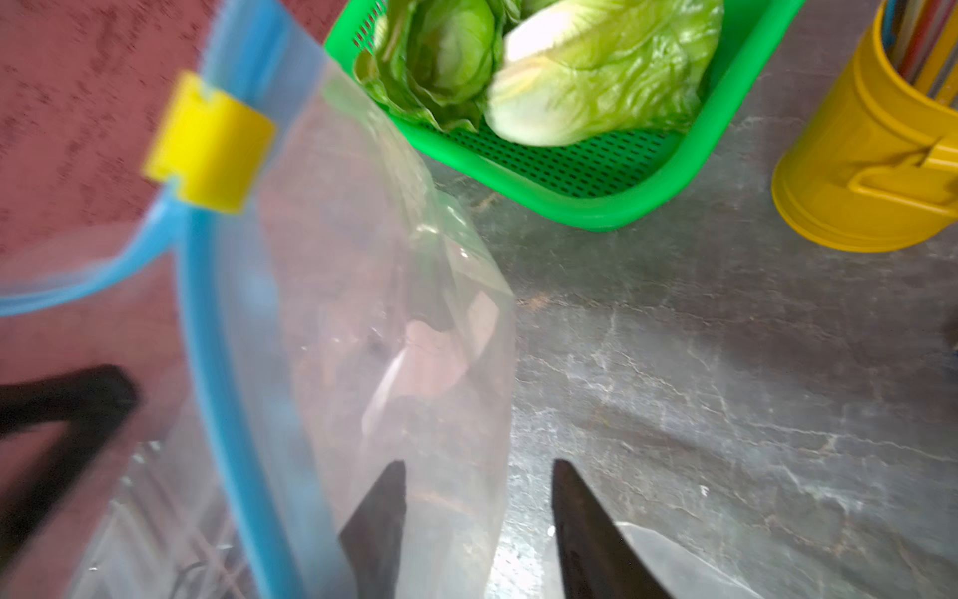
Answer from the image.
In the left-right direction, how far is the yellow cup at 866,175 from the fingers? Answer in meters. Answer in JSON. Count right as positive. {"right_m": 0.194}
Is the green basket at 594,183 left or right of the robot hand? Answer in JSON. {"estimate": "right"}
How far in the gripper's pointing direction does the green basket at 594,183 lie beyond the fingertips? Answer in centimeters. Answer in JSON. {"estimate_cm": 24.2}
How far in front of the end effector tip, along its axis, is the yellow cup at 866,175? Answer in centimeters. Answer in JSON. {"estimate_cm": 11.2}
